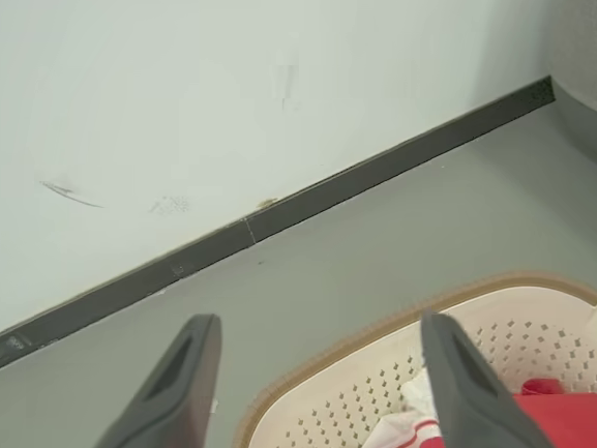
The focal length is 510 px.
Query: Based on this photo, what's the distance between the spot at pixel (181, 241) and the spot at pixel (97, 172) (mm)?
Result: ~130 mm.
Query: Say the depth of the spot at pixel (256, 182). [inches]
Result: ~23.2 in.
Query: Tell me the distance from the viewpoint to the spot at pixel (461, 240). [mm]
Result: ~567 mm.
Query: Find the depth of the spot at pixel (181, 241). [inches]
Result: ~23.6 in.
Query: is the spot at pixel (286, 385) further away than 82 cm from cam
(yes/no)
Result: No.
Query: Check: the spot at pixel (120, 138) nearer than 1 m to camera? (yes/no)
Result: Yes.
